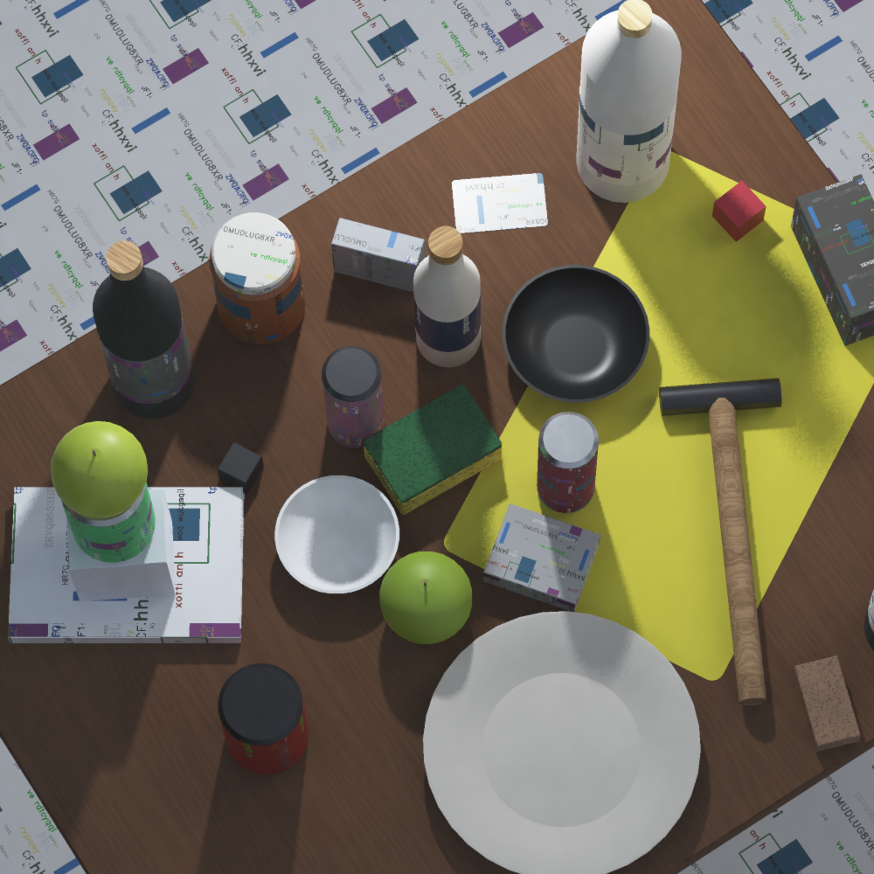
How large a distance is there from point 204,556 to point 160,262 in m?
1.034

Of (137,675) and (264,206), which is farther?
(264,206)

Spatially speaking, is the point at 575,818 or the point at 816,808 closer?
the point at 575,818

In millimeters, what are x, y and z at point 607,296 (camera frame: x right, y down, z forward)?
(158, -130, 3463)

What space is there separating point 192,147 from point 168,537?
3.844 feet

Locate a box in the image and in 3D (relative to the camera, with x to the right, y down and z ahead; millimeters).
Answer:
(376,254), at (-56, -167, 3423)

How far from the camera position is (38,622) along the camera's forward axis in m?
3.364

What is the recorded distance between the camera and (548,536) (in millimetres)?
3372

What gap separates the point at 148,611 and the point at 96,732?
0.118 m

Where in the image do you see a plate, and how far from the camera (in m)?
(561, 745), 3.333 m

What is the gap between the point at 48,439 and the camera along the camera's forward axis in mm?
3440

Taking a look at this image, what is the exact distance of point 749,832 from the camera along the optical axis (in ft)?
13.535

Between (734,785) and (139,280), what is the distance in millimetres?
694

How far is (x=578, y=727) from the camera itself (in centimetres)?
333.8

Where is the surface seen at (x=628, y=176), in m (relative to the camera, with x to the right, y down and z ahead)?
(0.177, -0.240, 3.454)

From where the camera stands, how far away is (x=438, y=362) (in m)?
3.450

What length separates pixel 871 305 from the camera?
339.7 cm

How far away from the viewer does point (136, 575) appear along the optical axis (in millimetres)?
3308

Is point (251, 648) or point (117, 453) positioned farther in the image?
point (251, 648)
